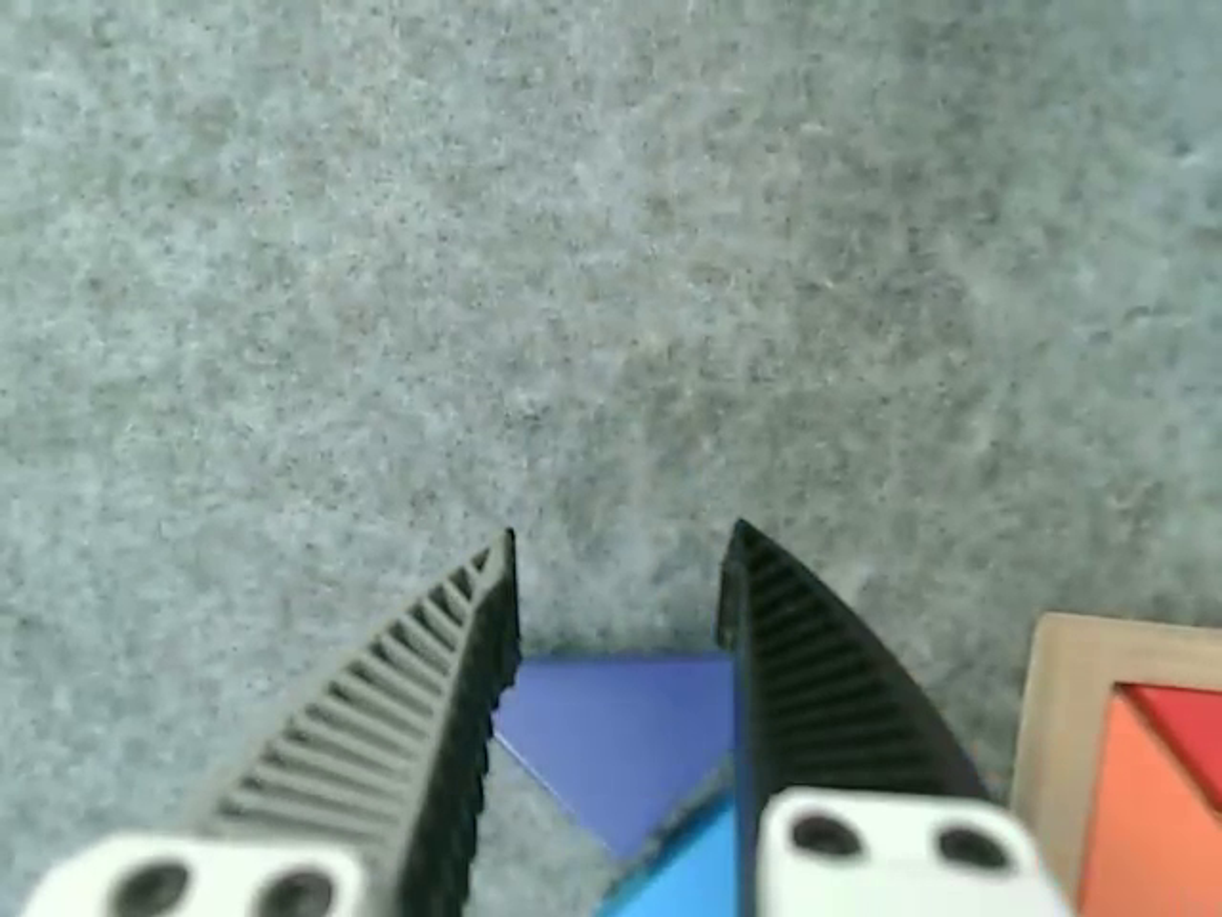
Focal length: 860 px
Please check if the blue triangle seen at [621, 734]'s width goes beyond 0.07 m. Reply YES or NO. NO
